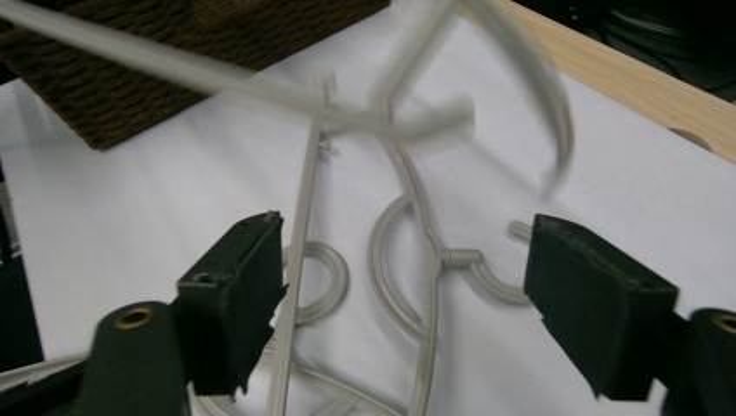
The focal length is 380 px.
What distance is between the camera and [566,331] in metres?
0.08

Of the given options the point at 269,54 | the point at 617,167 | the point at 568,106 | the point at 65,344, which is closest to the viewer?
the point at 65,344

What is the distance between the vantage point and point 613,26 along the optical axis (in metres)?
1.47

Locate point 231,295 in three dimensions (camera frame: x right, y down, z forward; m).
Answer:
(-0.025, 0.016, 0.070)

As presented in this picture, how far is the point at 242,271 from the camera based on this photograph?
7.4 cm

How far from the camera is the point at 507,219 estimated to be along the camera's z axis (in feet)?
0.96

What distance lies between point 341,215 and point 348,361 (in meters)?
0.11

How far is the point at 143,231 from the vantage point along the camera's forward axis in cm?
32.1

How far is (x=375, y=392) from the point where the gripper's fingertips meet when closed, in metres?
0.17

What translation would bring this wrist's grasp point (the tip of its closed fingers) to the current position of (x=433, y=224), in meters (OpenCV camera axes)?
(0.043, 0.007, 0.186)

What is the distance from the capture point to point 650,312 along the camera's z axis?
2.58 inches

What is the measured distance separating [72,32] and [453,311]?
36.2 centimetres

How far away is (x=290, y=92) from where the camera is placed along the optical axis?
0.40 m

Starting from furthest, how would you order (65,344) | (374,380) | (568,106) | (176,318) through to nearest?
1. (568,106)
2. (65,344)
3. (374,380)
4. (176,318)

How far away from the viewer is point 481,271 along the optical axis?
267 millimetres

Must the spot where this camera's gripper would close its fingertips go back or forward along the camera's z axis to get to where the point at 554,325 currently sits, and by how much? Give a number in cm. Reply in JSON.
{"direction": "back", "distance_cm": 2.4}

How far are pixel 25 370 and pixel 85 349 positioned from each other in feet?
0.11

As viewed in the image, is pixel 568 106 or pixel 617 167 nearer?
pixel 617 167

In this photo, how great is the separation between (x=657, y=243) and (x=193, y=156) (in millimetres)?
395

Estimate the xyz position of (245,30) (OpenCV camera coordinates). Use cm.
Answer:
(-12.4, -18.1, 38.3)

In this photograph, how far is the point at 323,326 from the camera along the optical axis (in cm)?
26.2

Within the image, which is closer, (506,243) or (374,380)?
(374,380)

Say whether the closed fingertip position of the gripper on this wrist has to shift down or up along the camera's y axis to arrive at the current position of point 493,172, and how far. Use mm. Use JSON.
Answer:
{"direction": "up", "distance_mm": 36}

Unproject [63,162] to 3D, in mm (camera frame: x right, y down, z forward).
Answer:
(-305, -46, 376)

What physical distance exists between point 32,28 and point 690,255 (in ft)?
1.67

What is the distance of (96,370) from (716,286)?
336 millimetres
